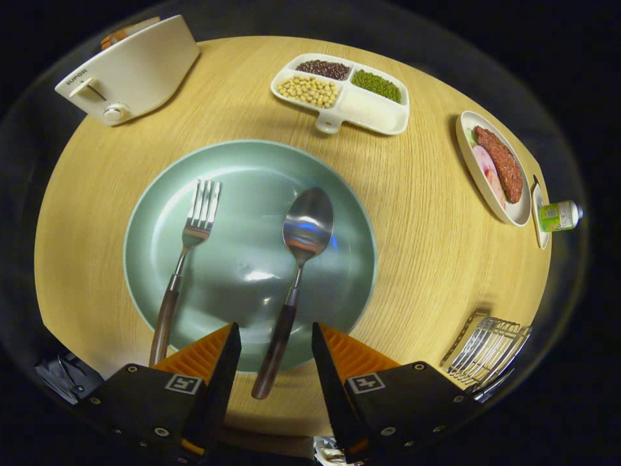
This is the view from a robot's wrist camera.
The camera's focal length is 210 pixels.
The spoon at (308, 226) is at a depth of 6 inches.
A straight line from the spoon at (308, 226) to the green plate at (161, 220) would be 5 inches long.
Measured in 3D, the distance from the spot at pixel (363, 286) to the spot at pixel (242, 257) is 4 inches.
The spot at pixel (295, 202) is at a depth of 7 inches.
In this image, the spot at pixel (242, 257) is behind the spot at pixel (378, 371) by roughly 4 inches.
The spot at pixel (363, 286) sits 6 inches from the camera.
